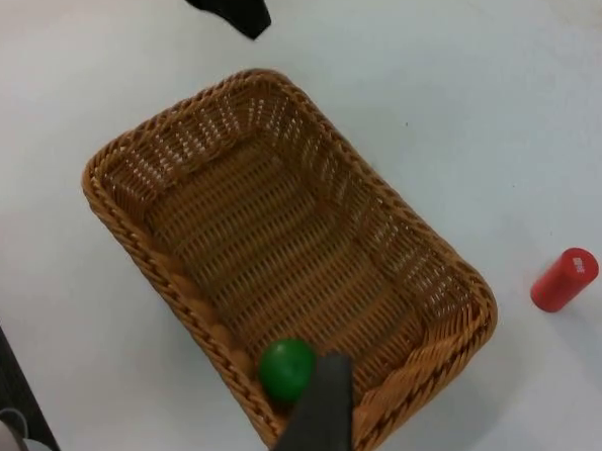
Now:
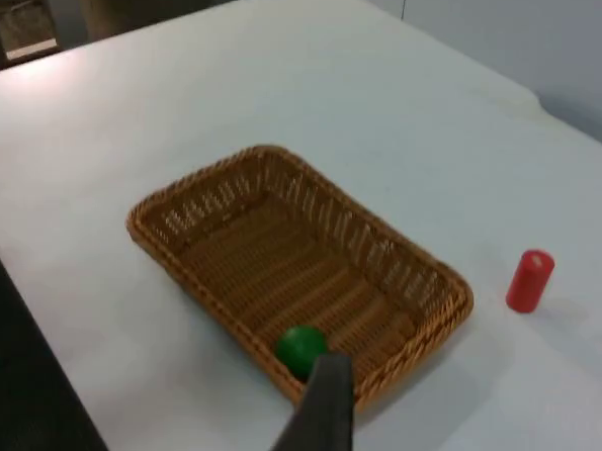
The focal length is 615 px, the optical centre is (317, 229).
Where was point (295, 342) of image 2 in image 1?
[282, 364]
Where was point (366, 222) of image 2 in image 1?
[377, 196]
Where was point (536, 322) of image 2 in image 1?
[563, 323]
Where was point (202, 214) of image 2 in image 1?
[180, 159]
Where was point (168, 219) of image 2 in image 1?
[137, 170]
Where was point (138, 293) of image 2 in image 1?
[100, 259]
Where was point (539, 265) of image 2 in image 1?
[581, 270]
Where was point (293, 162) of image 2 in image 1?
[294, 98]
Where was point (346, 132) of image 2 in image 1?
[363, 39]
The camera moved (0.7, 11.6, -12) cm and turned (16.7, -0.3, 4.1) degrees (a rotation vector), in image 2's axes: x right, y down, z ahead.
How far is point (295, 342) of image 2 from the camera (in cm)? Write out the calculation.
In image 1: (282, 364)
Lens distortion: small
Corrected for the turn = (282, 364) rotated by (-16.7, 0.3, -4.1) degrees = (299, 573)
Parallax in y = 573 - 342 = 231 px
Pixels from centre = 573 - 229 = 344 px
Depth = (focal length * move down - pixels from centre * move ahead) / parallax = (615 * 11.6 - 344 * (-12)) / 231 = (7134 - (-4128)) / 231 = 11262 / 231 = 48.8 cm
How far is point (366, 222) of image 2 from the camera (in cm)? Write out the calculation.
In image 1: (377, 196)
Lens distortion: small
Corrected for the turn = (377, 196) rotated by (-16.7, 0.3, -4.1) degrees = (386, 373)
Parallax in y = 373 - 222 = 151 px
Pixels from centre = 373 - 229 = 144 px
Depth = (focal length * move down - pixels from centre * move ahead) / parallax = (615 * 11.6 - 144 * (-12)) / 151 = (7134 - (-1728)) / 151 = 8862 / 151 = 58.7 cm
